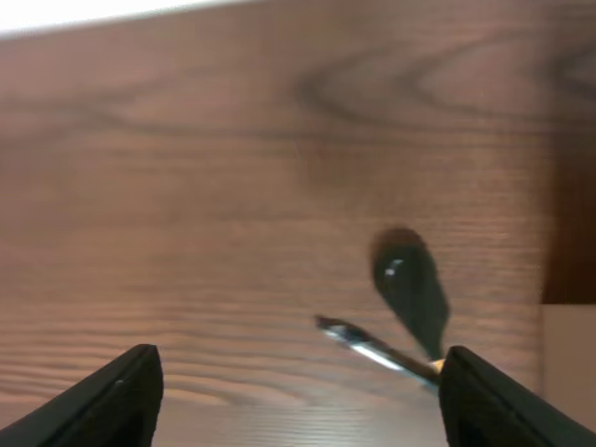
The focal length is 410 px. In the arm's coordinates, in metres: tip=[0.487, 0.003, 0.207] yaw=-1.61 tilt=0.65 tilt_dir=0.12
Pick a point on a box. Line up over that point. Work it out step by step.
Box: pixel (590, 370)
Spot straight below the gripper: (329, 320)
Offset right in the picture ≈ 0.151 m
Offset up in the picture ≈ -0.023 m
Picture right, in the arm's axes = (cos(yaw), sin(yaw)) = (cos(-1.61), sin(-1.61)) = (-0.039, -0.999)
Picture up, in the arm's axes = (-sin(yaw), cos(yaw)) = (0.999, -0.039)
Move = offset right × picture right + offset up × picture up = 0.151 × (-0.039, -0.999) + (-0.023) × (0.999, -0.039) = (-0.029, -0.150) m
Target = tip + move = (0.487, 0.003) + (-0.029, -0.150) = (0.458, -0.147) m
Length of the move = √((-0.029)² + (-0.150)²) = 0.153 m
Already lined up (within 0.02 m)? 0.153 ≥ 0.02, so no
